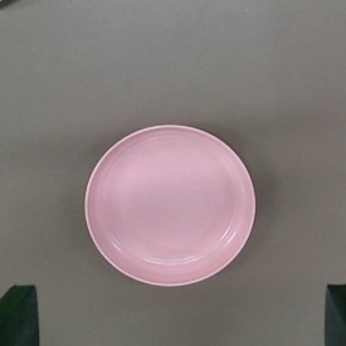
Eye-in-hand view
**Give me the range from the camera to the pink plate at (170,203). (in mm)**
Looks like 590 mm.

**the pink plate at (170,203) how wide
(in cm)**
My estimate is 19.8 cm.

